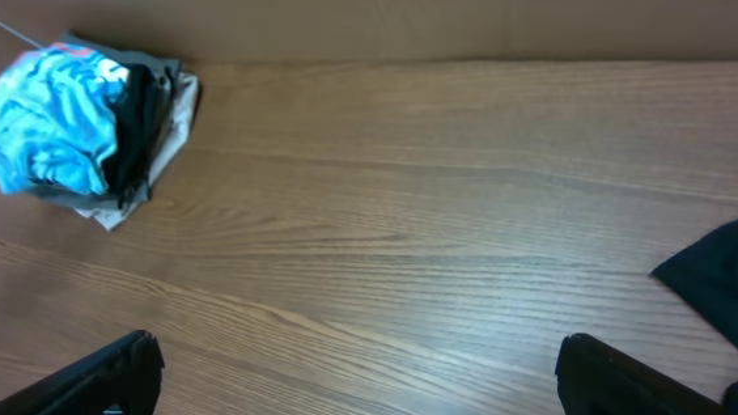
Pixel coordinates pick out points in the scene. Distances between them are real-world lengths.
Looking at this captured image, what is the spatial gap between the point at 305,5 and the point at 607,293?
1.590 ft

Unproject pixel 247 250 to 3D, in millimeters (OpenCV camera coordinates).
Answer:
(-168, 60, 586)

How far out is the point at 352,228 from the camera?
55.0 centimetres

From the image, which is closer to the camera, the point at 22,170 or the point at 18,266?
the point at 22,170

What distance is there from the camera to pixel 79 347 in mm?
619

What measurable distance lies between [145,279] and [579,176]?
0.604 m

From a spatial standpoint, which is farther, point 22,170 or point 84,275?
point 84,275

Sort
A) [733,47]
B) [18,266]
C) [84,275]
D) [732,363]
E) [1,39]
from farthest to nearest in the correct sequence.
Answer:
[1,39]
[18,266]
[84,275]
[733,47]
[732,363]

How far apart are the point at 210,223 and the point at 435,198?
0.330 m

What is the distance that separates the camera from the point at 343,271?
0.534 m

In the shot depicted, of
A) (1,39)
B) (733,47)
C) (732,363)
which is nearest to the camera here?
(732,363)

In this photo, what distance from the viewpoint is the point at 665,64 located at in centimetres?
49.7

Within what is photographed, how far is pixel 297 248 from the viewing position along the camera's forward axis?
56.5 centimetres

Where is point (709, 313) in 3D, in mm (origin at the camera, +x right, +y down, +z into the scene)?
(319, 99, 404)

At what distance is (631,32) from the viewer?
18.89 inches

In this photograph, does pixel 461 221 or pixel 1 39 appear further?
pixel 1 39

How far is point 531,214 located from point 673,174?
150 millimetres

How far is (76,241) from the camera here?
0.690m

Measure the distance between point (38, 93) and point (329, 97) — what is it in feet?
1.314

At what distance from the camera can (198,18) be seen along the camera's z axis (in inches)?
23.89

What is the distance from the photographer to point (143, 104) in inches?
24.20

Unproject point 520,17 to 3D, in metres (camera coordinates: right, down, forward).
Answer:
(0.175, -0.220, 0.490)

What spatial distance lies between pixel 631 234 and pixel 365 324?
12.06 inches
